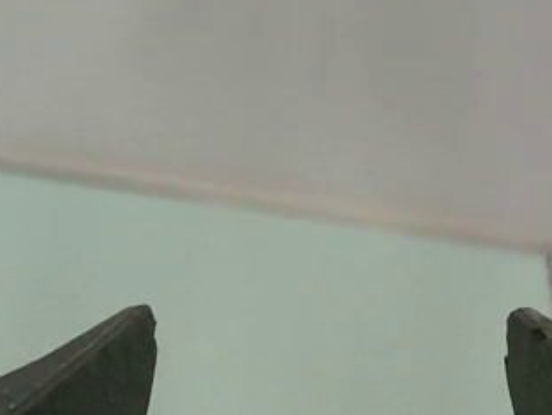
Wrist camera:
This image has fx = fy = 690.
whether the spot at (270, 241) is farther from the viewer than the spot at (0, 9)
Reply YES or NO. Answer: YES
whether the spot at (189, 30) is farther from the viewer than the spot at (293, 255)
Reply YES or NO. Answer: NO
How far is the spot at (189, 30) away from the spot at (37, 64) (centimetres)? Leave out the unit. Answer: 17.5
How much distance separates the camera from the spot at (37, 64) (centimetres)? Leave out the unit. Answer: 74.3
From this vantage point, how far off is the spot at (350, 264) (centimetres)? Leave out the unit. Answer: 80.3
